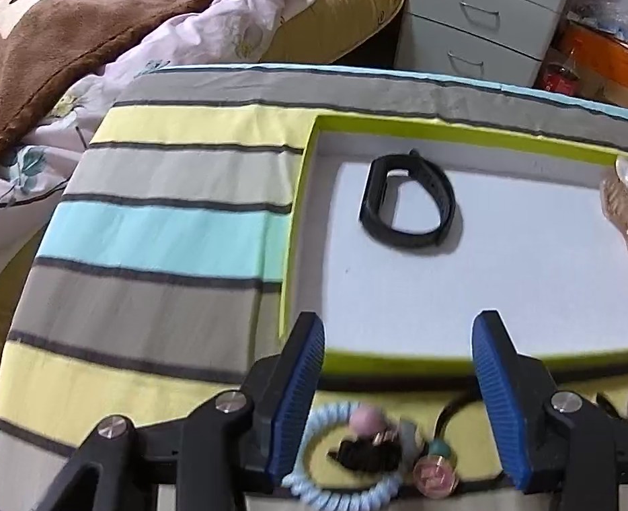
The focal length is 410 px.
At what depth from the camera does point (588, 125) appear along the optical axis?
0.308 m

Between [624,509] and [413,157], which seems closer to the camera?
[624,509]

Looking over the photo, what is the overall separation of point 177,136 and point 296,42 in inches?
20.88

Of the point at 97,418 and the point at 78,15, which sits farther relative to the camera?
the point at 78,15

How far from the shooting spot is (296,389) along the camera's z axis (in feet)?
0.302

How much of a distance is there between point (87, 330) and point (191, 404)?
0.241ft

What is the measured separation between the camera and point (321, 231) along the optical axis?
0.768 ft

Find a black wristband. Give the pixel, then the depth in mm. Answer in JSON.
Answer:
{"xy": [408, 202], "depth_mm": 247}

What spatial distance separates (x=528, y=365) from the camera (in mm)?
84

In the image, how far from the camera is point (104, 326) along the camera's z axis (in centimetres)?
20.2

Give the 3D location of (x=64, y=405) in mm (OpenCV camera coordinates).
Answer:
(-133, 78, 176)

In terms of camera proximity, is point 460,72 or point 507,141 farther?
point 460,72

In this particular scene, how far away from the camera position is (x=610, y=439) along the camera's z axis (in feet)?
0.187

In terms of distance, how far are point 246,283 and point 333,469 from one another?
0.339 ft

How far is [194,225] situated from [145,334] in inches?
2.82

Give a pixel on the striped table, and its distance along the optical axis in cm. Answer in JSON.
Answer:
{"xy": [167, 224], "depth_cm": 24.0}

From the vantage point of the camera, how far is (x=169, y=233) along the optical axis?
23.6 cm

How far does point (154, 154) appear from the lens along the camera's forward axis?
0.273 m

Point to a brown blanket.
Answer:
[33, 22]

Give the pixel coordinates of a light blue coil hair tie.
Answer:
(345, 501)

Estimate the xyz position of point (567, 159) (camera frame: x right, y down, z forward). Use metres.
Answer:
(0.178, -0.067, 0.248)
